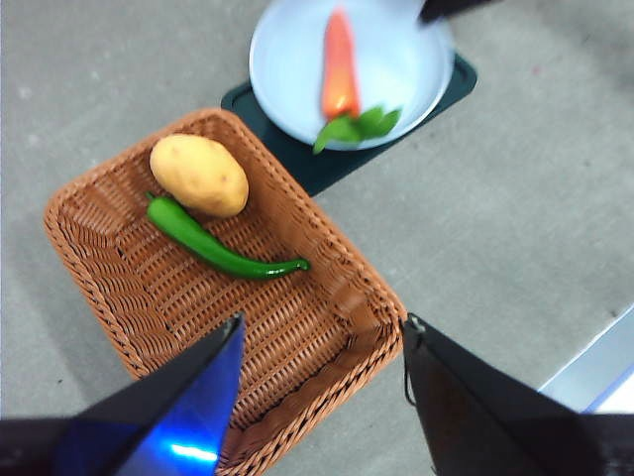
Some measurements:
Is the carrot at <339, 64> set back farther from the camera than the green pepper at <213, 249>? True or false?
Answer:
true
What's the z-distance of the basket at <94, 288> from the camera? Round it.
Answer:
The camera is separated from the basket at <94, 288> by 36 centimetres.
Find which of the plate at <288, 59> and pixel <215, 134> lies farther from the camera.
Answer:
Looking at the plate at <288, 59> and pixel <215, 134>, the one further back is the plate at <288, 59>.
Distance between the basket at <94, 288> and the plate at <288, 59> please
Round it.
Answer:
The distance separating the basket at <94, 288> and the plate at <288, 59> is roughly 33 centimetres.
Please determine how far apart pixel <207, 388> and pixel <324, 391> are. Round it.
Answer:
Straight-line distance, pixel <207, 388> to pixel <324, 391>: 25 centimetres.
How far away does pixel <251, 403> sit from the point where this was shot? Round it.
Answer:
From where the picture was taken, pixel <251, 403> is about 38 centimetres away.
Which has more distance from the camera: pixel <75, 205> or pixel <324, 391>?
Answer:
In terms of distance to the camera, between pixel <324, 391> and pixel <75, 205> the larger belongs to pixel <75, 205>.
